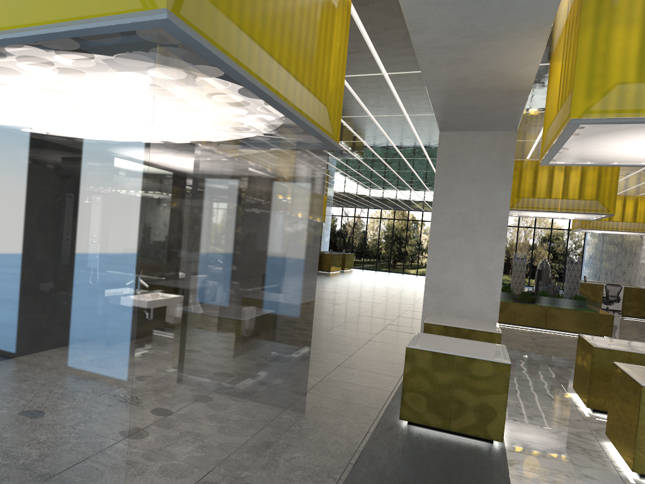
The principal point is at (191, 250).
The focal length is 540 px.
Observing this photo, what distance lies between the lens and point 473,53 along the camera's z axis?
7633mm

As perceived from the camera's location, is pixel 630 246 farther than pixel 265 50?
Yes

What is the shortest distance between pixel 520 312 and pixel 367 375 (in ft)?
39.6

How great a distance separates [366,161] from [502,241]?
10255 millimetres

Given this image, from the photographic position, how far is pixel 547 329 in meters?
19.1

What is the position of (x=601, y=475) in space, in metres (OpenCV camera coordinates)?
(4.92, 2.71, 6.47)

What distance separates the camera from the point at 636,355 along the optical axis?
8.74m

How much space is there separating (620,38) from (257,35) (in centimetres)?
439

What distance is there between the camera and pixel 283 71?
17.8 ft

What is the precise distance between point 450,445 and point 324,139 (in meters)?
4.33

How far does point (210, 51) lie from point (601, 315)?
19.9m

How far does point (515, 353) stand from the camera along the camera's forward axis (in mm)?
14099

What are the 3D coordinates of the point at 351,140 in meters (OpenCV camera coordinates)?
(5.30, -3.63, 17.85)

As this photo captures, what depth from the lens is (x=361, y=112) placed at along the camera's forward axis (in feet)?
45.4

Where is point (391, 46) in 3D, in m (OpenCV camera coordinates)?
(3.38, -3.44, 9.08)

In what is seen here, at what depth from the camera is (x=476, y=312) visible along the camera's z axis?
1253cm

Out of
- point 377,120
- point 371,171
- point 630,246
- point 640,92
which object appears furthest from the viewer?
point 630,246

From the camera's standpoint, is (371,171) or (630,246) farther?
(630,246)

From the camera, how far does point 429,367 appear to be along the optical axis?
24.4 ft

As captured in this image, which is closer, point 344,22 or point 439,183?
point 344,22

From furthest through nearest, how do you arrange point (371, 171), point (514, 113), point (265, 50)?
point (371, 171) > point (514, 113) > point (265, 50)

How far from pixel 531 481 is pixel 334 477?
92.5 inches

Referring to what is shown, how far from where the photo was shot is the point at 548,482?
20.1 feet
